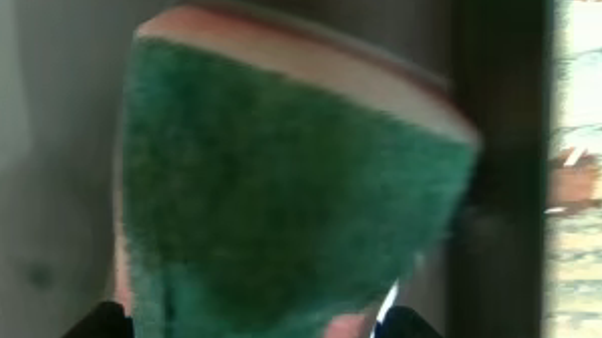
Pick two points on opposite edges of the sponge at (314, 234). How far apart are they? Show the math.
Real size ≈ 4.4 cm
Endpoints: (123, 234), (441, 234)
Apparent size = 441 - 123 = 318 px
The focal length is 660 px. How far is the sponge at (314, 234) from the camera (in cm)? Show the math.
Distance = focal length × real size / apparent size = 660 × 4.4 / 318 = 9.1 cm
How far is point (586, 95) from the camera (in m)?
0.114
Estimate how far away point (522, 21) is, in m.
0.111
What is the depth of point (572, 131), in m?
0.115
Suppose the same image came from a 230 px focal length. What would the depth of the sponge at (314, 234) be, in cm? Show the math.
Distance = focal length × real size / apparent size = 230 × 4.4 / 318 = 3.2 cm
